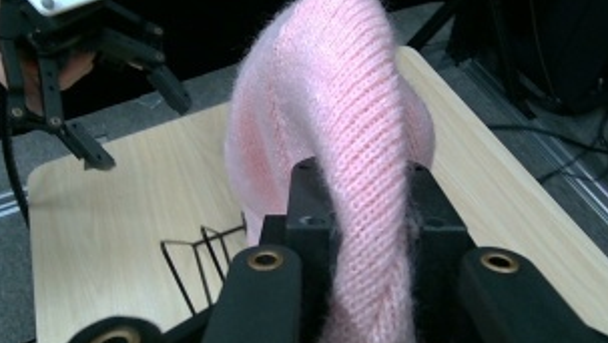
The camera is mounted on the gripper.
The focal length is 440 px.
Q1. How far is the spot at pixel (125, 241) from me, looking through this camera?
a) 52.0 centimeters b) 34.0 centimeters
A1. a) 52.0 centimeters

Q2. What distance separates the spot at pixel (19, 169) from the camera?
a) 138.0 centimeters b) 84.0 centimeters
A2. a) 138.0 centimeters

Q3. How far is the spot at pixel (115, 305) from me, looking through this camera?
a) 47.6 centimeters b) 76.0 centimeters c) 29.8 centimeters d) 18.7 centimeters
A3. a) 47.6 centimeters

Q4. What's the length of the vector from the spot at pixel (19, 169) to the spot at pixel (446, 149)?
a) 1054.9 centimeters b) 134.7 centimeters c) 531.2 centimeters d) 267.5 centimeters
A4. b) 134.7 centimeters

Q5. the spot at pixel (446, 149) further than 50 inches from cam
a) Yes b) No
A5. b) No

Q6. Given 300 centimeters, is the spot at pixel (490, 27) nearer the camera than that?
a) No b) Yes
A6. b) Yes

